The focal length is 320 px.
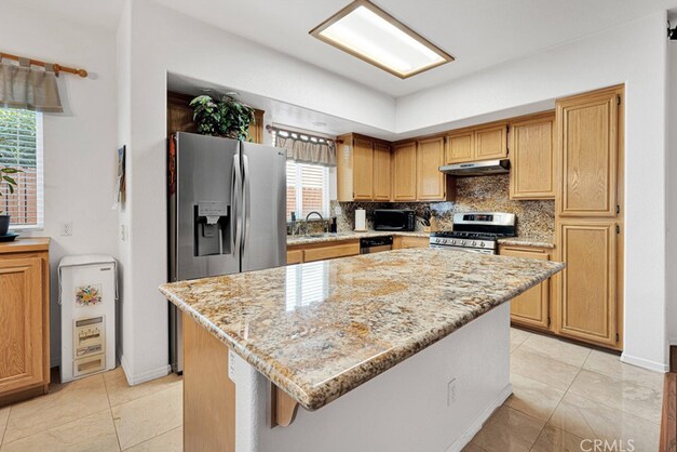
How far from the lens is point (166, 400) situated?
213 centimetres

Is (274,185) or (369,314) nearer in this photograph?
(369,314)

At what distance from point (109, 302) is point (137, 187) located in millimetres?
923

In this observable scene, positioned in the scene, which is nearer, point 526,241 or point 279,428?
point 279,428

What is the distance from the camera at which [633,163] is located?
2553 millimetres

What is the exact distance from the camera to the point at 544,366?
2.59 meters

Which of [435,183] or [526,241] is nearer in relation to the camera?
[526,241]

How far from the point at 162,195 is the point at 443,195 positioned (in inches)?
128

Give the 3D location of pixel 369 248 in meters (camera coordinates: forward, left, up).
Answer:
(4.11, -0.40, -0.28)

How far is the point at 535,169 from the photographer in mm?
3460

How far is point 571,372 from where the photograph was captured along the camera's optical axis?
248cm

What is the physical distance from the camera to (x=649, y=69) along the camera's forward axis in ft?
8.11

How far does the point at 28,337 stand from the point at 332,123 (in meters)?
3.29

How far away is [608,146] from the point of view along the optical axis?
271 cm

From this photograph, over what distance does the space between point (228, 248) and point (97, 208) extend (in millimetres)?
1188

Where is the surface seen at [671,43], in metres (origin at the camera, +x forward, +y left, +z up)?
(2.80, -2.92, 1.60)

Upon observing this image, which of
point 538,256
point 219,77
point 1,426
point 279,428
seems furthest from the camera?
point 538,256

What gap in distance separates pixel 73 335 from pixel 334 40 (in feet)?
9.83

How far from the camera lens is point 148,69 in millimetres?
2319

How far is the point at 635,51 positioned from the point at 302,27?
2.66 m

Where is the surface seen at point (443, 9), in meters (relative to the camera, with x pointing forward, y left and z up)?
(2.38, -0.78, 1.61)

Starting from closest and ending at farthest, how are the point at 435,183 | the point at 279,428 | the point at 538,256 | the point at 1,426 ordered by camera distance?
the point at 279,428 → the point at 1,426 → the point at 538,256 → the point at 435,183

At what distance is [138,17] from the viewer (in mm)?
2263
